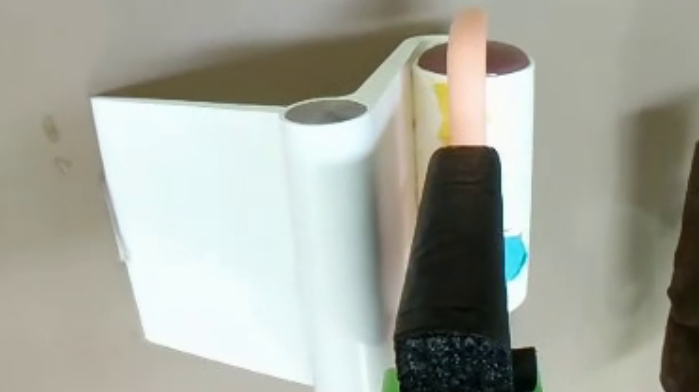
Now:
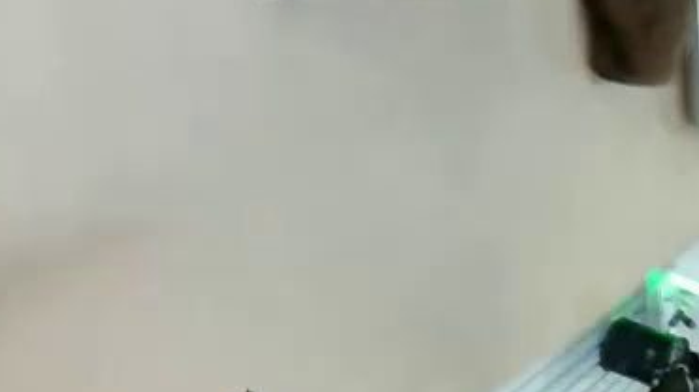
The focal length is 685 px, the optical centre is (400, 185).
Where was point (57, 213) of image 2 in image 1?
out of view
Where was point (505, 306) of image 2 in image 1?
out of view
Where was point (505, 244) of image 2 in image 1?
out of view
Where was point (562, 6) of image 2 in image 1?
[608, 273]
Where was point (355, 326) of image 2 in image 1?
out of view
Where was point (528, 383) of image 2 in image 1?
out of view
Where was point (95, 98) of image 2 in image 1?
out of view
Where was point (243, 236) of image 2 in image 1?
out of view
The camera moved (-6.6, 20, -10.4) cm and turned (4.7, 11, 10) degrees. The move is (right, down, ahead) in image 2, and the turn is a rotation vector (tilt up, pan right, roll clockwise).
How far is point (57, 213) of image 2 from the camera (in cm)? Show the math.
In image 1: out of view, so can't triangulate
Depth ≈ 29.2 cm
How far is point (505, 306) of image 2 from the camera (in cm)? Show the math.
In image 1: out of view, so can't triangulate
Depth ≈ 51.1 cm
